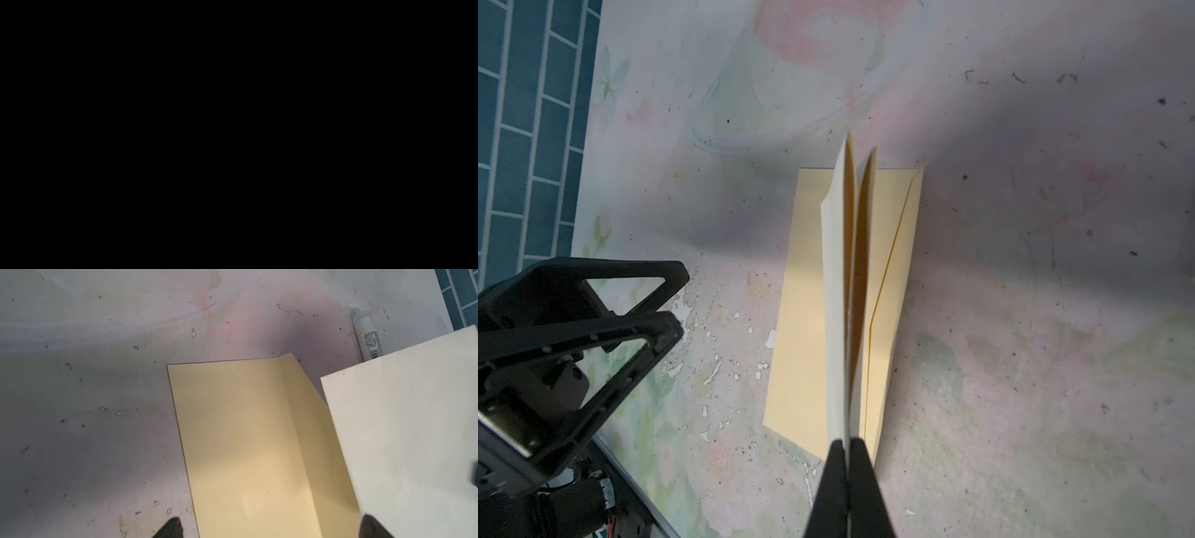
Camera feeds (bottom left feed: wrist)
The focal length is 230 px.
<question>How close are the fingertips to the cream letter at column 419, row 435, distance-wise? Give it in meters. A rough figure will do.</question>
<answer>0.12m, roughly.</answer>
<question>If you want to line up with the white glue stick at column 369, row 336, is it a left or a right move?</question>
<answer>From what I can see, right.</answer>
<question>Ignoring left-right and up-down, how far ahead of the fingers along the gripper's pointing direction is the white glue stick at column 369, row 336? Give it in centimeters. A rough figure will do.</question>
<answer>25cm forward.</answer>
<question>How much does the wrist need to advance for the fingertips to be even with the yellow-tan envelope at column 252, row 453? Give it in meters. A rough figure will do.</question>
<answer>It's 0.10m.</answer>
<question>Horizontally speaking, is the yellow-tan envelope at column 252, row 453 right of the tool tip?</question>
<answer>no</answer>
